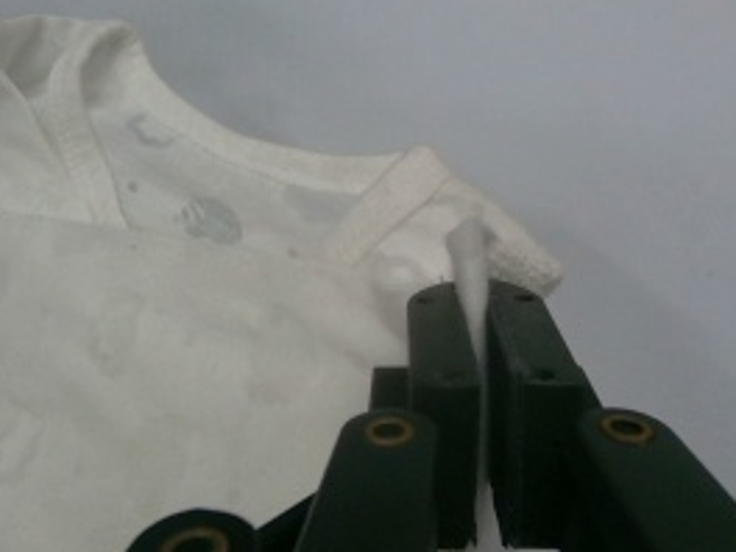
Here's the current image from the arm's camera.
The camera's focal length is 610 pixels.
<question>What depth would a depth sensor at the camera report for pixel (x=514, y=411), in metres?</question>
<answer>0.074 m.</answer>
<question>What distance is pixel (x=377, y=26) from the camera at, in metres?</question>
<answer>0.237 m.</answer>
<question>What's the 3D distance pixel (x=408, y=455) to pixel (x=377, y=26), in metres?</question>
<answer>0.208 m.</answer>
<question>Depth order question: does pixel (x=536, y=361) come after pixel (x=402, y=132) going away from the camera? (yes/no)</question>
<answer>No.</answer>
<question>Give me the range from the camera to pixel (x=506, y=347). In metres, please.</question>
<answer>0.081 m.</answer>
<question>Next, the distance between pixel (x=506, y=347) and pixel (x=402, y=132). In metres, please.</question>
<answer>0.134 m.</answer>
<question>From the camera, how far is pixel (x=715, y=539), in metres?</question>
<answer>0.050 m.</answer>
